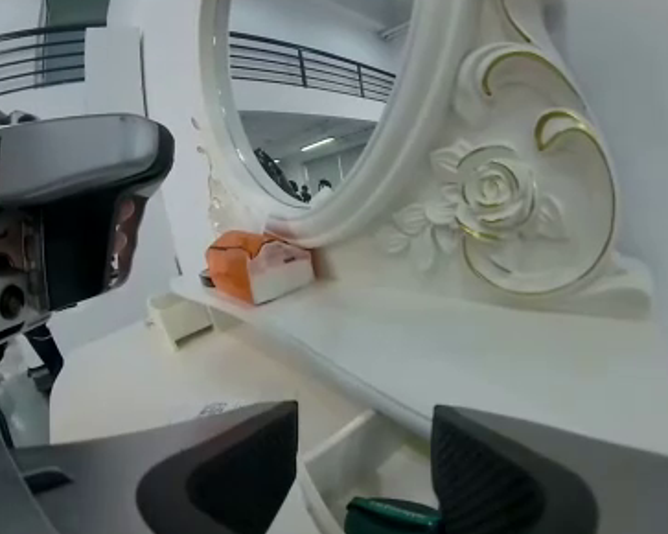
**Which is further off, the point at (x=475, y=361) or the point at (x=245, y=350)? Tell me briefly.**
The point at (x=245, y=350) is deeper.

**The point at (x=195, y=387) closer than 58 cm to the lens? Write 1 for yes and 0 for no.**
1

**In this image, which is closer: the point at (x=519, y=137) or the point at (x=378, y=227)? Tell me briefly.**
The point at (x=519, y=137).

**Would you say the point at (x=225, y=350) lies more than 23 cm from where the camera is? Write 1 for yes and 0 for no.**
1

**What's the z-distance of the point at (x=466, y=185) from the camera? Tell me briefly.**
The camera is 17.7 cm from the point at (x=466, y=185).

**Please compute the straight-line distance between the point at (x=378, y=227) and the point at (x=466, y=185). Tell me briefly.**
Somewhere around 11.0 cm.

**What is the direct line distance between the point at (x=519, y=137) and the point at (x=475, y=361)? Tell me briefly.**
~15.4 cm

